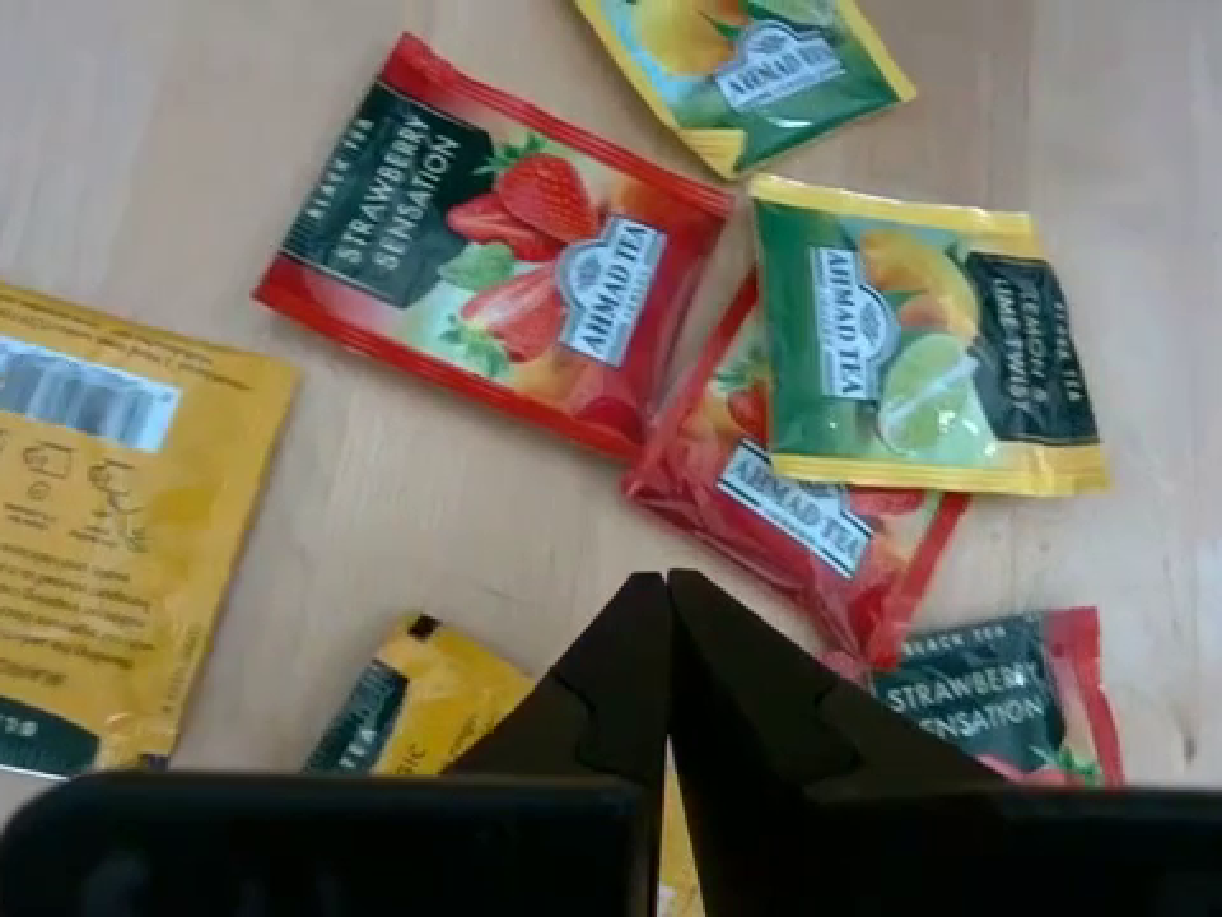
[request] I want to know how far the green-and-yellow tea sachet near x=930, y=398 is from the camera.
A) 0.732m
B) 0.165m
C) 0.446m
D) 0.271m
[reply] B
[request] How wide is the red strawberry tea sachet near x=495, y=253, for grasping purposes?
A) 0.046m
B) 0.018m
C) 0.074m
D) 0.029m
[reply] C
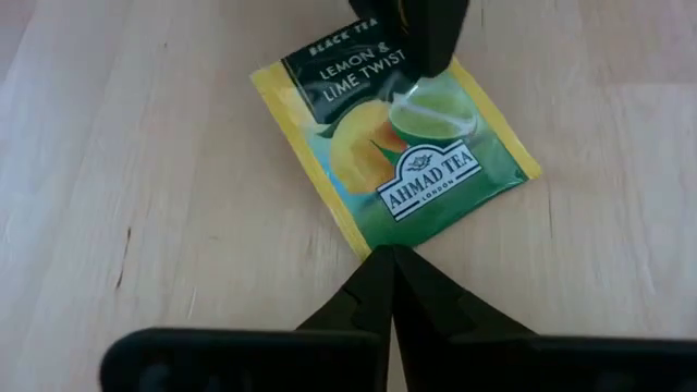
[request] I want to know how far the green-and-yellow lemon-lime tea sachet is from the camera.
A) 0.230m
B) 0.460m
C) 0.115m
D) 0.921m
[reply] C
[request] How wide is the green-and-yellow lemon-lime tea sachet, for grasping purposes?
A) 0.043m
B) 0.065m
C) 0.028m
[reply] B
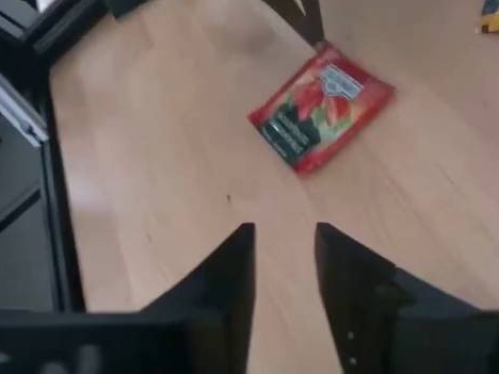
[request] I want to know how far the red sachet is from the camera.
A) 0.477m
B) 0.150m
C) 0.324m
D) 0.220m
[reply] D
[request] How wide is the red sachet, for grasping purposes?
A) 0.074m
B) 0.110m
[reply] A
